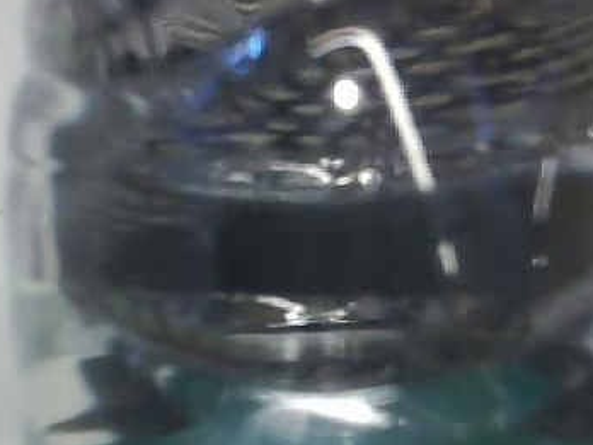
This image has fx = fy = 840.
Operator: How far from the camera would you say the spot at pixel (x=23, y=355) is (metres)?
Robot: 0.237
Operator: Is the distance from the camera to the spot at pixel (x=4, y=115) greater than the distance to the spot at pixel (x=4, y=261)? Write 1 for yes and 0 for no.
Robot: 1
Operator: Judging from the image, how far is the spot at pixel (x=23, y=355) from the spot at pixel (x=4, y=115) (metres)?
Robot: 0.177
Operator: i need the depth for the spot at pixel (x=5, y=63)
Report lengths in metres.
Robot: 0.439
